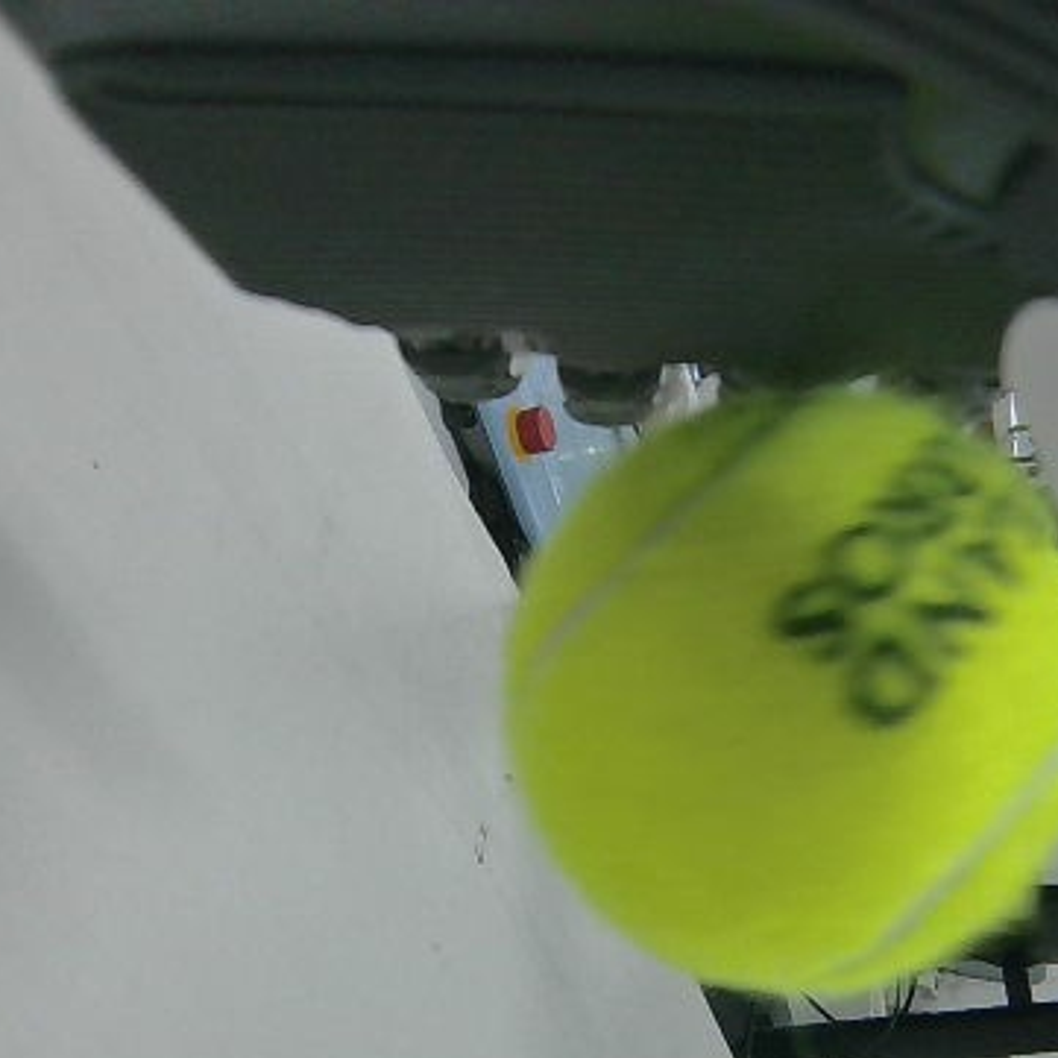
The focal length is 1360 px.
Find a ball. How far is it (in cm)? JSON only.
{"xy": [810, 687], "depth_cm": 16.4}
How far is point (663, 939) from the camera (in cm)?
18.4
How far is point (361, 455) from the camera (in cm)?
55.2
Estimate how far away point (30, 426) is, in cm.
38.0
